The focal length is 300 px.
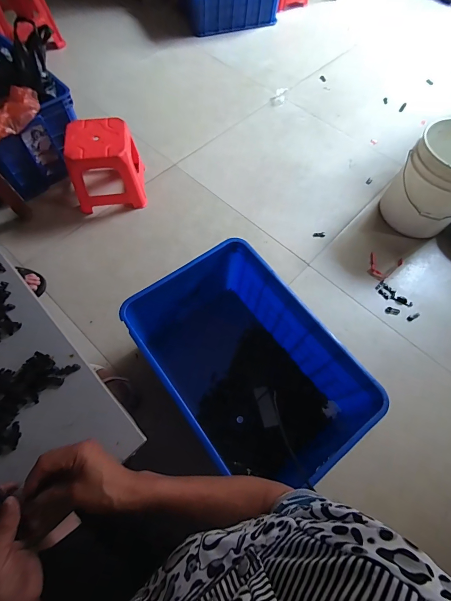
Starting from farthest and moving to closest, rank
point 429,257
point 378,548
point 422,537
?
point 429,257 → point 422,537 → point 378,548

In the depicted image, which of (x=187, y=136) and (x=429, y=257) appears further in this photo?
(x=187, y=136)

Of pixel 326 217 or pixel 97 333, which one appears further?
pixel 326 217

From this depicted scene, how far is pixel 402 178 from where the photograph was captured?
3.965 feet

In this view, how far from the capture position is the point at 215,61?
186.5 centimetres

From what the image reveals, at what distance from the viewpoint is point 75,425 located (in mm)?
441

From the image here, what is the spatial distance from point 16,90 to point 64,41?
1240 millimetres

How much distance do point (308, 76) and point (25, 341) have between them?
224.5 centimetres

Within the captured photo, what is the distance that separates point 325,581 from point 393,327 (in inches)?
45.09

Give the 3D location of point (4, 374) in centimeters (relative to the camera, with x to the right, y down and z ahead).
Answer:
(-33.4, 11.1, 45.8)

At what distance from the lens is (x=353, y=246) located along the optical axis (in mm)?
1306

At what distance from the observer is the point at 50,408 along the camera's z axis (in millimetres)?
447

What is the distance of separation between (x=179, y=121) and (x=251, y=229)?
804mm

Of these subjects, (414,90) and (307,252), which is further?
(414,90)

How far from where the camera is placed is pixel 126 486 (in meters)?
0.35

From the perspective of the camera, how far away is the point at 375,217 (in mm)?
1400

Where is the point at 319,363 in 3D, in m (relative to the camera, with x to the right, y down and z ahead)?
(0.275, 0.185, 0.889)

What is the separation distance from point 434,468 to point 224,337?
777 mm

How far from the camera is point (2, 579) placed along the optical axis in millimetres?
298

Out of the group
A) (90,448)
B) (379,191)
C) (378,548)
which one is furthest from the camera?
(379,191)

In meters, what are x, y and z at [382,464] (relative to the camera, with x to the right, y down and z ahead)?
(0.495, 0.519, 0.957)

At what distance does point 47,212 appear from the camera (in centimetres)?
133.6

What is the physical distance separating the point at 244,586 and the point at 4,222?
1.53 metres
